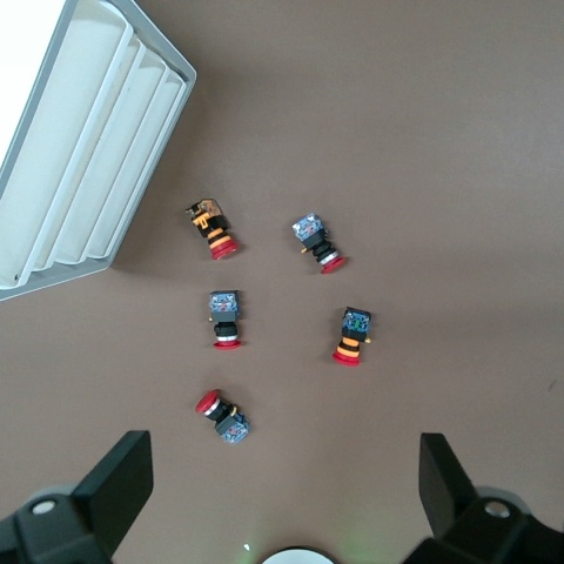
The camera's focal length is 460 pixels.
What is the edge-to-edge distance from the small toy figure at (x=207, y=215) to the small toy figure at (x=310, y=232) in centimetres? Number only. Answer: 7.7
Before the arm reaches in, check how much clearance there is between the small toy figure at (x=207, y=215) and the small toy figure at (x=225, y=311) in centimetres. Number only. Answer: 4.4
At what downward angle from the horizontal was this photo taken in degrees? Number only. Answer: 80
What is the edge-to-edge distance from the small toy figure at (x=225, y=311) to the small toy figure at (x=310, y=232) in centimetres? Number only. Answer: 10.7
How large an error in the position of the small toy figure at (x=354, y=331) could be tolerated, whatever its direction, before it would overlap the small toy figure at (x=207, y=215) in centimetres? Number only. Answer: 16.5
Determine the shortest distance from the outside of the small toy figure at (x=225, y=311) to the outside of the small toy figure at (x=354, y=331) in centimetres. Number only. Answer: 12.5
